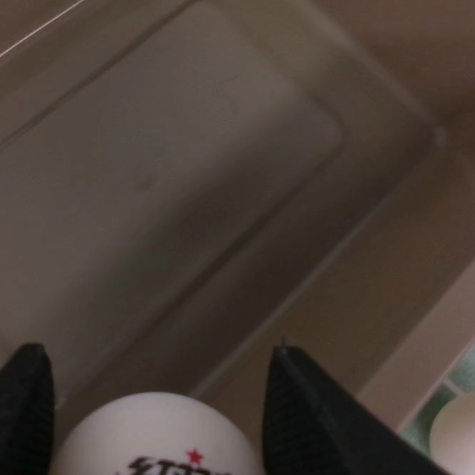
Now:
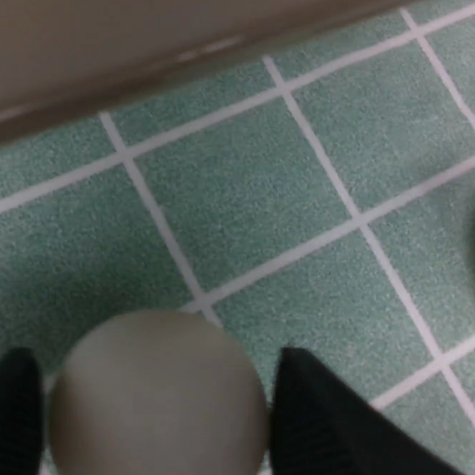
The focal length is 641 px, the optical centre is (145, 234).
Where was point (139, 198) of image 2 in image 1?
hidden
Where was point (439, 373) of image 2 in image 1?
out of view
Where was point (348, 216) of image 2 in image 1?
hidden
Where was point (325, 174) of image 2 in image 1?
hidden
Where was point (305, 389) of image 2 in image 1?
on the gripper
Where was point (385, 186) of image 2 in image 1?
hidden
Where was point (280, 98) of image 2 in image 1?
hidden
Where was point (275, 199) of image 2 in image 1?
hidden
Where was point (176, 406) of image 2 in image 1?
out of view
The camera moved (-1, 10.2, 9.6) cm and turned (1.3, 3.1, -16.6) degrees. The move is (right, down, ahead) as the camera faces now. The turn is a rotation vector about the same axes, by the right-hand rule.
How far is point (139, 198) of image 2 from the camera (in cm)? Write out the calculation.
Match in image 1: hidden, so can't triangulate
Depth by eye ≈ 15.3 cm
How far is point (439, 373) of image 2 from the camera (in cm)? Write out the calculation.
Match in image 1: out of view, so can't triangulate
Depth by eye ≈ 15.8 cm
